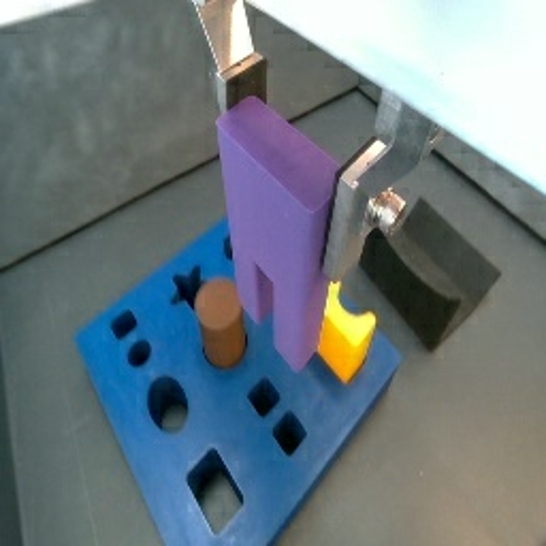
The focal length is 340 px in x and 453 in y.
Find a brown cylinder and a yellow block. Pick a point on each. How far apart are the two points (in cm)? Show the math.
Brown cylinder: at (218, 312), depth ≈ 28.2 cm
Yellow block: at (346, 338), depth ≈ 27.1 cm
Offset in the image plane ≈ 10.6 cm
Depth offset = 28.2 - 27.1 = 1.1 cm
Distance = √(offset in the image plane² + depth offset²) = √(10.6² + 1.1²) = 10.7 cm
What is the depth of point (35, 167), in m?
0.441
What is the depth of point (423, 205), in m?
0.440
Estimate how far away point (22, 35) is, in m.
0.425
